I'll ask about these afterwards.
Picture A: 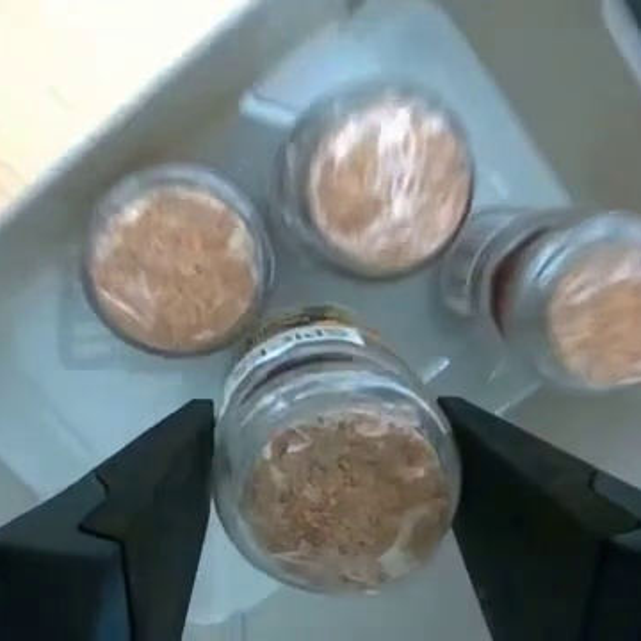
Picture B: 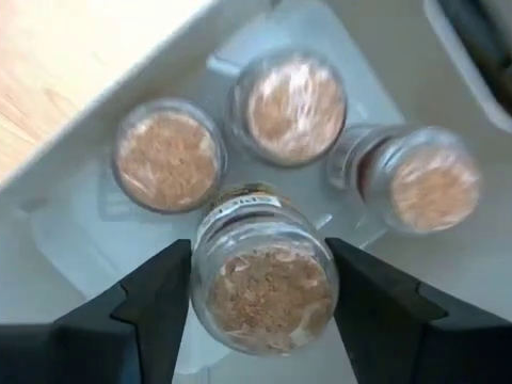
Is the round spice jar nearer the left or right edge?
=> left
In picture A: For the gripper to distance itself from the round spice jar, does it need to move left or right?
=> right
